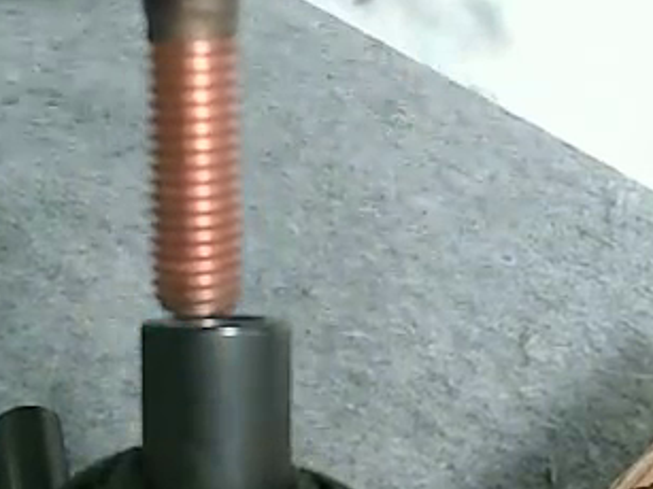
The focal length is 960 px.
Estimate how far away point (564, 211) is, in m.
0.411
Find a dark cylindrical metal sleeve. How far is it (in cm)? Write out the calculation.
Location: (213, 398)
Endpoints: (143, 472), (292, 468)
Apparent size = √((292 - 143)² + (472 - 468)²) = 149 px
True size ≈ 1.7 cm
Depth = focal length · true size / apparent size = 960 · 1.7 / 149 = 11.0 cm
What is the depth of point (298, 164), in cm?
38.5
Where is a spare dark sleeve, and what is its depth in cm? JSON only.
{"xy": [26, 458], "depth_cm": 22.9}
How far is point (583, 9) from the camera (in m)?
0.433
